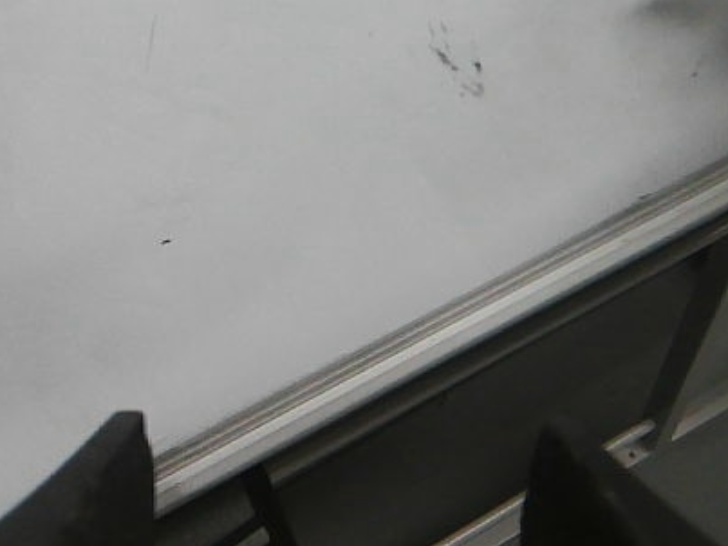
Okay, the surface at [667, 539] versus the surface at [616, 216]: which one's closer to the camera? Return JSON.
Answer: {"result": "surface at [667, 539]"}
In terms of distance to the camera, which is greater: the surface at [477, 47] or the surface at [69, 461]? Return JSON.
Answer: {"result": "surface at [477, 47]"}
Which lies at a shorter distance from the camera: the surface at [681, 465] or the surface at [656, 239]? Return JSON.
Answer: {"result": "surface at [656, 239]"}
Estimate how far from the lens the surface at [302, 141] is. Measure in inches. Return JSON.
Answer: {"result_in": 11.2}
